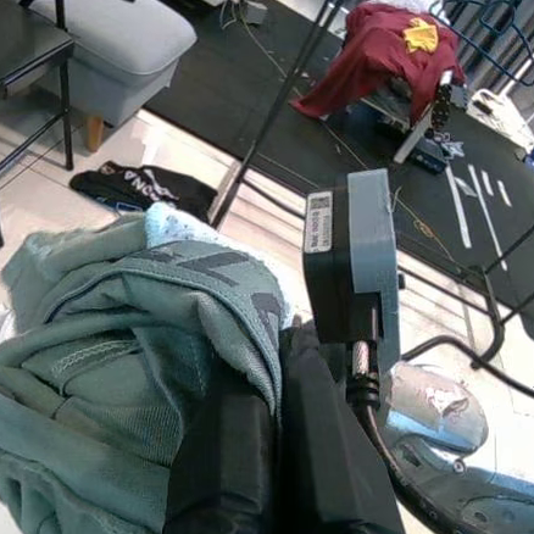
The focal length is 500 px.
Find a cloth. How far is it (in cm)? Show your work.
Pixel: (121, 187)
Opposite edges: (71, 179), (214, 198)
Size in pixels = √((214 − 71)² + (198 − 179)²) = 144 px
True size ≈ 44.3 cm
Depth = focal length × true size ÷ size in pixels = 500 × 44.3 ÷ 144 = 153.8 cm
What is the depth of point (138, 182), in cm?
144.1
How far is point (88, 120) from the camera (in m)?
1.443
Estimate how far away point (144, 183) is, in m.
1.447
